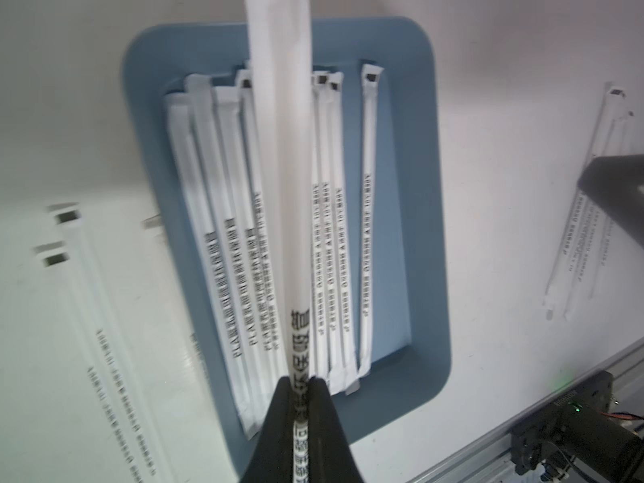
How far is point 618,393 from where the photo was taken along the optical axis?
17.74 inches

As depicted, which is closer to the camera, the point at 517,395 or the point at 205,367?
the point at 205,367

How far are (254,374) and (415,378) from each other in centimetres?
13.9

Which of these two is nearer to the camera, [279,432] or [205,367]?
[279,432]

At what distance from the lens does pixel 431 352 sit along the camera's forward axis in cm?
25.2

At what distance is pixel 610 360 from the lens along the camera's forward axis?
0.432m

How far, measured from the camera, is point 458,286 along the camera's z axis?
0.282 m

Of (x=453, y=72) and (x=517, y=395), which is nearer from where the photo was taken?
(x=453, y=72)

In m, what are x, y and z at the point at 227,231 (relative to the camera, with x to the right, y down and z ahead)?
(-0.066, -0.006, 0.183)

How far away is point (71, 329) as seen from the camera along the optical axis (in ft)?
0.531

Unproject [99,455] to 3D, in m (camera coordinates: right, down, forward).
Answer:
(-0.154, 0.139, 0.181)

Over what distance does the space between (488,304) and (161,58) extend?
1.144ft

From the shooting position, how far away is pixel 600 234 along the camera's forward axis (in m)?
0.359

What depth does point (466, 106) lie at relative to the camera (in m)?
0.247

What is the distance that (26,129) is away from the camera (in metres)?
0.138

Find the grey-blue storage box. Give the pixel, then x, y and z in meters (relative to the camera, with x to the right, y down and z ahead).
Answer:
(424, 209), at (0.084, -0.025, 0.228)

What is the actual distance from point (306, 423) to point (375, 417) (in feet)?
0.569

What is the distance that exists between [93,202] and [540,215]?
407 mm
